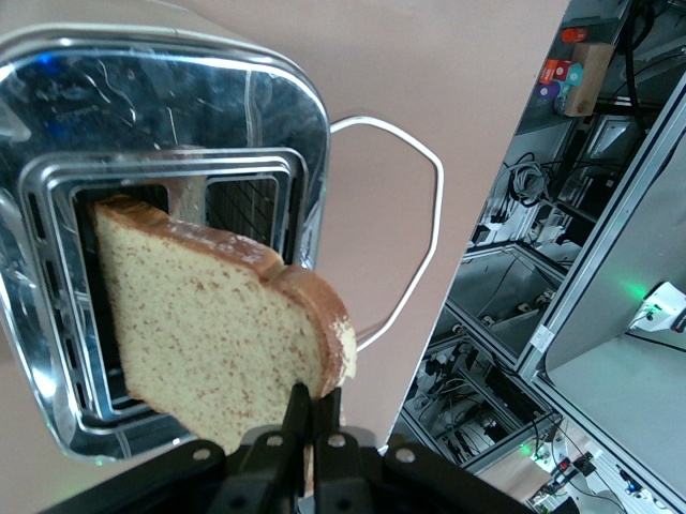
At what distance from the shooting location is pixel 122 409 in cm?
23.9

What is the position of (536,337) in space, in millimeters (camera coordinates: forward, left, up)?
(1268, -586, -243)

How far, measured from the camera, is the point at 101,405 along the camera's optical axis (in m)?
0.228

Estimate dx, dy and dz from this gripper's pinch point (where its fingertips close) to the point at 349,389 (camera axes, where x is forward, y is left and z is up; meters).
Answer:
(0.556, -0.018, -0.167)

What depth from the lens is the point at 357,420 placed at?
803 millimetres

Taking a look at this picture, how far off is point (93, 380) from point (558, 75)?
1.759 m

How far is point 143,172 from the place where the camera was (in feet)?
0.559

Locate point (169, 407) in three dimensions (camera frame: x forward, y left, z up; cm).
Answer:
(20.6, 8.8, -7.4)

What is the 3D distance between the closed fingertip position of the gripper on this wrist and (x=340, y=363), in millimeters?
35

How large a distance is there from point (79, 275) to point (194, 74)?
0.333ft

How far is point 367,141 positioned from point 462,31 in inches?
6.08

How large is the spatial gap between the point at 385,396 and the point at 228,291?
71.4 cm

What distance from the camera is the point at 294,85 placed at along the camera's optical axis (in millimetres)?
186

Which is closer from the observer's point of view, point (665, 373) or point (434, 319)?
point (434, 319)

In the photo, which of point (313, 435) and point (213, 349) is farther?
point (213, 349)

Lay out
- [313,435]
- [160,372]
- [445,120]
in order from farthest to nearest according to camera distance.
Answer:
[445,120], [160,372], [313,435]

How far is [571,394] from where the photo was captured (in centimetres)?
129.6

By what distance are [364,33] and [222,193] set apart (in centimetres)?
25.9

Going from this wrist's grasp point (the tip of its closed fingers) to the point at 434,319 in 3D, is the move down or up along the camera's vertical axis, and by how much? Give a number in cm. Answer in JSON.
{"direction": "down", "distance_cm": 4.9}

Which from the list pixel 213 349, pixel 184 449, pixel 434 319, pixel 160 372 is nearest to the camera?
pixel 184 449

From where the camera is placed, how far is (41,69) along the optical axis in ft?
0.451

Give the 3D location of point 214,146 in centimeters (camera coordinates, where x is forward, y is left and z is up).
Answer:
(18.0, 5.7, 4.9)

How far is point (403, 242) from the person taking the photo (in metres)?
0.578

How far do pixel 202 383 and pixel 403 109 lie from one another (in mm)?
371

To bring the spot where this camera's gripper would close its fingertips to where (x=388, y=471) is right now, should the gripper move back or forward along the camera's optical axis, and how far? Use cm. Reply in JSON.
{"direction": "back", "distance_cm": 5.8}

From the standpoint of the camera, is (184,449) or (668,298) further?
(668,298)

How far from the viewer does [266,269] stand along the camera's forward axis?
5.75 inches
